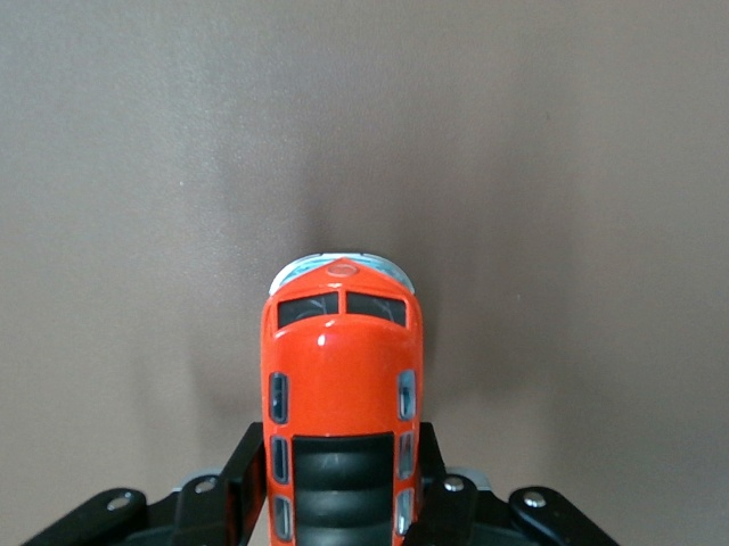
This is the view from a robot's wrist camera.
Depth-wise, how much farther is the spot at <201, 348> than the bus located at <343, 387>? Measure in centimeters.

About 4.8 cm

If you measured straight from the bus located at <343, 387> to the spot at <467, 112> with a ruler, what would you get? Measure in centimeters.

About 10.4 cm

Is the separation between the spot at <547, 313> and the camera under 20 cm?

Yep

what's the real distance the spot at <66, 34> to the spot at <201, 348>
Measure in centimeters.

About 11.2 cm

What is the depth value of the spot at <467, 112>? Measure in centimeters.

About 15.5 cm

